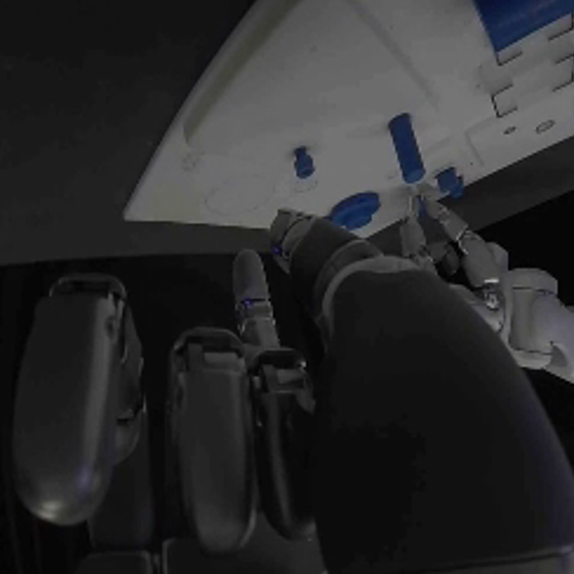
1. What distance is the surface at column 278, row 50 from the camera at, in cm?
It's roughly 12.6 cm from the lens.
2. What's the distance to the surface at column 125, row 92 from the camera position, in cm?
14.6 cm or so.
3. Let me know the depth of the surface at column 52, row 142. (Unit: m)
It's roughly 0.152 m from the lens.
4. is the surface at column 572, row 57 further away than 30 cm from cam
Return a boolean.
False
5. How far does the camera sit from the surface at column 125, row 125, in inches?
About 6.5 in.
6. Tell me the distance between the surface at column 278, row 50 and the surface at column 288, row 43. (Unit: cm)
roughly 0.5 cm
